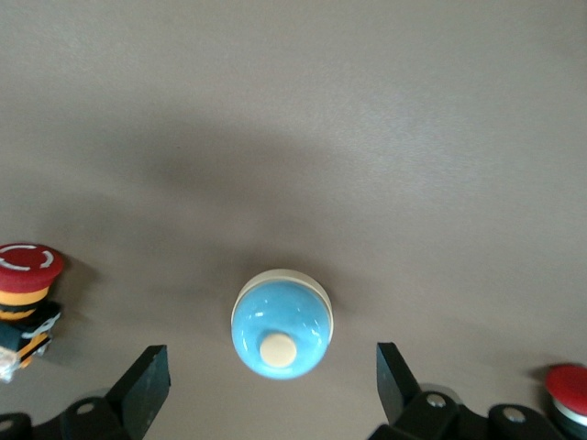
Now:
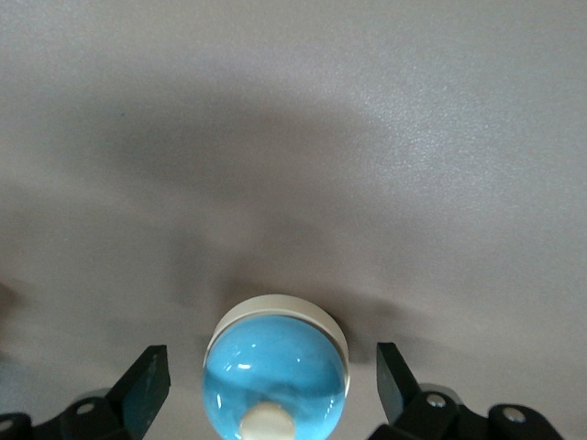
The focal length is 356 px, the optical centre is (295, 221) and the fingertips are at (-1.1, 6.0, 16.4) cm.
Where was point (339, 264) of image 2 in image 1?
[324, 246]
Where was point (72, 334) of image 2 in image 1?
[136, 300]
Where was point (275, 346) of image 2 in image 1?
[281, 300]
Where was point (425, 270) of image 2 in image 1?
[383, 250]
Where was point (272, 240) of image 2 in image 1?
[278, 230]
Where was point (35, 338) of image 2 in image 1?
[109, 304]
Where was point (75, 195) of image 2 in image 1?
[142, 201]
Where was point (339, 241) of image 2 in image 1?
[324, 230]
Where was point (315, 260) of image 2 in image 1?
[307, 243]
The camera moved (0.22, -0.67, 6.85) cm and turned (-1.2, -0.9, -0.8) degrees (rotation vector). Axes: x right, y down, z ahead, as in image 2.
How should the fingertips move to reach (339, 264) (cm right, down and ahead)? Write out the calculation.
Same point in image 1: (324, 246)
Lens distortion: small
Corrected for the turn = (324, 246) rotated by (1.2, 0.9, 0.8) degrees = (329, 239)
Disparity in y = 239 - 264 = -25 px
Pixels from centre = 239 - 221 = 18 px
Depth = (focal length · move down - pixels from centre · move ahead) / disparity = (356 · (-0.67) - 18 · 6.85) / (-25) = (-238.52 - 123.3) / (-25) = -361.82 / (-25) = 14.5 cm
Right of the camera = (x - centre x) · depth / focal length = (339 - 295) · 14.5 / 356 = 1.8 cm
Down from the camera = (y - centre y) · depth / focal length = (264 - 221) · 14.5 / 356 = 1.8 cm
Offset = (right, down, depth) - fingertips = (1.8, 1.8, 14.5) - (-1.1, 6.0, 16.4) = (2.9, -4.2, -1.9) cm
Between the fingers? no
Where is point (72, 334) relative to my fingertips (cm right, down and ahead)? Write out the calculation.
Same point in image 1: (136, 300)
Lens distortion: small
Corrected for the turn = (136, 300) rotated by (1.2, 0.9, 0.8) degrees = (142, 290)
Disparity in x = 142 - 72 = 70 px
Pixels from centre = 142 - 295 = -153 px
Depth = (focal length · move right - pixels from centre · move ahead) / disparity = (356 · 0.22 - (-153) · 6.85) / 70 = (78.32 - (-1048.05)) / 70 = 1126.37 / 70 = 16.1 cm
Right of the camera = (x - centre x) · depth / focal length = (72 - 295) · 16.1 / 356 = -10.1 cm
Down from the camera = (y - centre y) · depth / focal length = (334 - 221) · 16.1 / 356 = 5.1 cm
Offset = (right, down, depth) - fingertips = (-10.1, 5.1, 16.1) - (-1.1, 6.0, 16.4) = (-9.0, -0.9, -0.3) cm
Between the fingers? no
